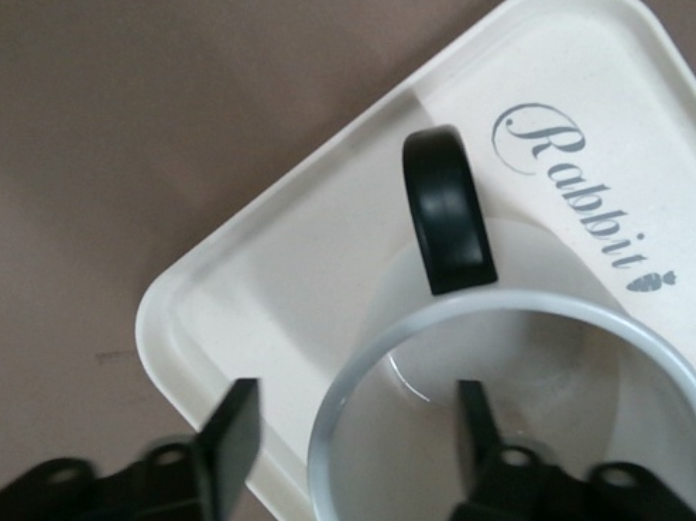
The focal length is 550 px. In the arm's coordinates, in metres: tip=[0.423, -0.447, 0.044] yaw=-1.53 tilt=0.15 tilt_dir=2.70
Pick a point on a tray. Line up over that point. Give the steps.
Tray: pixel (599, 141)
Where the gripper would land: (357, 424)
Error right in the picture ≈ 0.080 m
Error up in the picture ≈ 0.080 m
Picture right, in the arm's axes = (cos(yaw), sin(yaw)) = (cos(-1.53), sin(-1.53)) = (0.041, -0.999)
Picture up, in the arm's axes = (-sin(yaw), cos(yaw)) = (0.999, 0.041)
Move = error right × picture right + error up × picture up = 0.080 × (0.041, -0.999) + 0.080 × (0.999, 0.041) = (0.083, -0.077) m
New position = tip + move = (0.423, -0.447) + (0.083, -0.077) = (0.506, -0.524) m
Distance to move = √(0.083² + (-0.077)²) = 0.113 m
Already lined up (within 0.02 m)? 0.113 ≥ 0.02, so no
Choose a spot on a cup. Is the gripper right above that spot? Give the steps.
Cup: pixel (586, 387)
Where the gripper would land: (357, 424)
Error right in the picture ≈ 0.079 m
Error up in the picture ≈ -0.008 m, after correcting for the viewing angle (in raw pixels, the point is above the landing spot)
Picture right, in the arm's axes = (cos(yaw), sin(yaw)) = (cos(-1.53), sin(-1.53)) = (0.041, -0.999)
Picture up, in the arm's axes = (-sin(yaw), cos(yaw)) = (0.999, 0.041)
Move = error right × picture right + error up × picture up = 0.079 × (0.041, -0.999) + (-0.008) × (0.999, 0.041) = (-0.005, -0.079) m
New position = tip + move = (0.423, -0.447) + (-0.005, -0.079) = (0.418, -0.526) m
Distance to move = √((-0.005)² + (-0.079)²) = 0.079 m
Lined up (within 0.02 m)? 0.079 ≥ 0.02, so no
